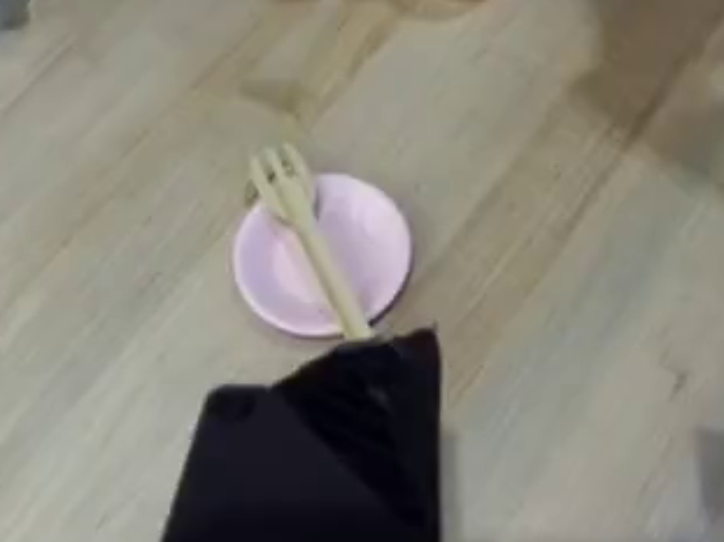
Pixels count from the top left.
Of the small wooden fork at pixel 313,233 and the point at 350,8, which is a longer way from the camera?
The point at 350,8 lies farther out.
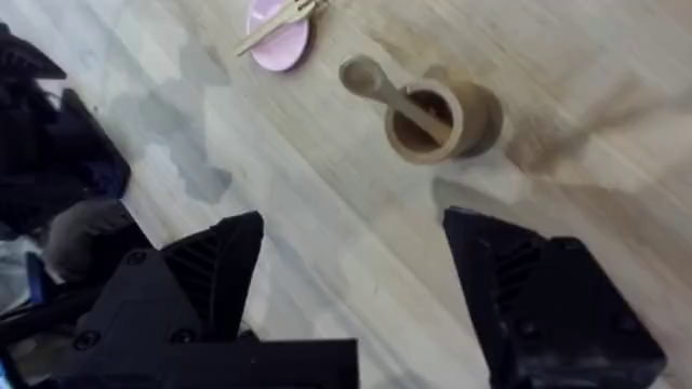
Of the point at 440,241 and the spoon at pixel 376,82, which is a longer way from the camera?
The point at 440,241 lies farther out.
